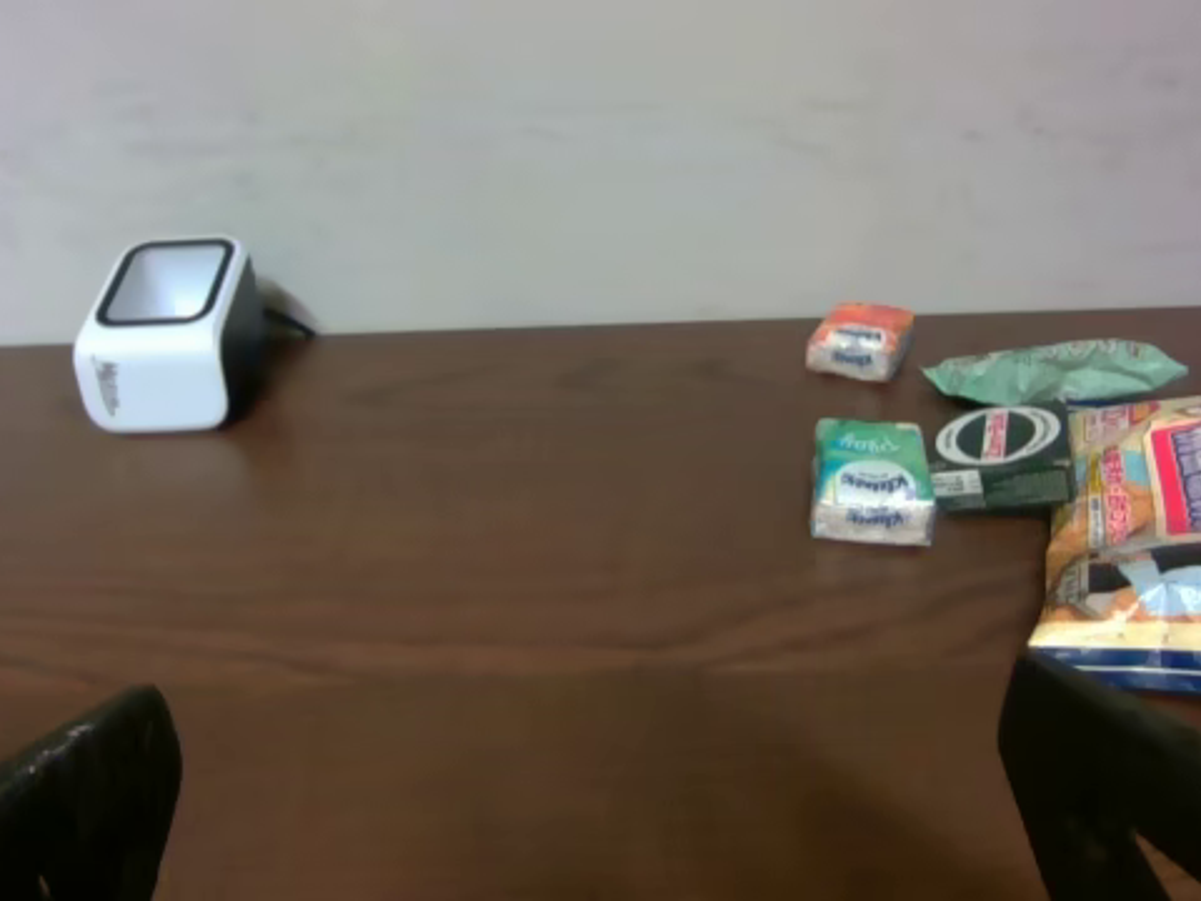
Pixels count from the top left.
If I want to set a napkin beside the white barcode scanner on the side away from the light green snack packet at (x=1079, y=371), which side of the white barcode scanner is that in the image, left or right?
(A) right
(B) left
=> B
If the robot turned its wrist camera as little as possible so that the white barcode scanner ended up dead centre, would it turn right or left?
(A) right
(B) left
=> B
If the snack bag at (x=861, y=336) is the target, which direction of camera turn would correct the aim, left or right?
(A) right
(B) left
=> A
